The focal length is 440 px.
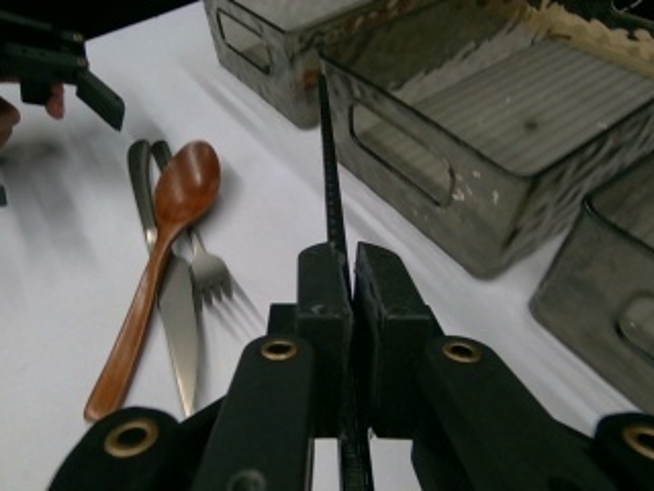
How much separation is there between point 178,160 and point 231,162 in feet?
0.158

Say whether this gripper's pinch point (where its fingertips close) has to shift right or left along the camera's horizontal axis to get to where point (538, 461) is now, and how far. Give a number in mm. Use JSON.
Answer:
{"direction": "right", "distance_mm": 21}

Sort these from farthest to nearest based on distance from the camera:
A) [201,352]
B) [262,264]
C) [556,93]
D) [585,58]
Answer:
[585,58] > [556,93] > [262,264] > [201,352]

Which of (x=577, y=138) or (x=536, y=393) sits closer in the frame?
(x=536, y=393)

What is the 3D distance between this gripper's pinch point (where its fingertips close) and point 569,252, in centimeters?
12.4

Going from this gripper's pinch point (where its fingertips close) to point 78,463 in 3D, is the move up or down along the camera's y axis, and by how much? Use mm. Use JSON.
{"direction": "down", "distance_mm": 17}

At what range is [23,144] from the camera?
36.2 centimetres

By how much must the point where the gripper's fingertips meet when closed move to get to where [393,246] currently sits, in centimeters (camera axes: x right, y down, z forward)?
(3.7, -0.8, 15.2)

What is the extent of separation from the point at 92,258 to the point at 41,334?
0.181 feet

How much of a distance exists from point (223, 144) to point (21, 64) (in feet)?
0.463

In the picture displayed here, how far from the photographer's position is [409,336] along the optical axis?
74 mm

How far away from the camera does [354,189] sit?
0.298 metres

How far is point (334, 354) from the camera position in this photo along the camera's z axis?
0.245 feet

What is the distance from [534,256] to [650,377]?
8.4 centimetres

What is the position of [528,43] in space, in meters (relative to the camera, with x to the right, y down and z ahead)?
(0.173, -0.173, 0.392)

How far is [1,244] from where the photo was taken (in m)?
0.289

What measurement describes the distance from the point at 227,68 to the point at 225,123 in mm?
78

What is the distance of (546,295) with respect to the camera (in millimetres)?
213

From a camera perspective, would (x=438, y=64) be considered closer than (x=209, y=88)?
Yes

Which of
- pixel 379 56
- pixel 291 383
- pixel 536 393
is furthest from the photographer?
pixel 379 56

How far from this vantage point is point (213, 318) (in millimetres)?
242

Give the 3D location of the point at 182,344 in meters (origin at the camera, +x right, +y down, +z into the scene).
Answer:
(-0.075, 0.051, 0.224)

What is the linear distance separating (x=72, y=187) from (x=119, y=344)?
0.521ft

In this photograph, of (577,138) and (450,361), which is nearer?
(450,361)

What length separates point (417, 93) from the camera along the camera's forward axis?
0.347 meters

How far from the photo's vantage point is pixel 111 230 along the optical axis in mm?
291

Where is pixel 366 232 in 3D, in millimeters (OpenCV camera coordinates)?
(24, -8, 273)
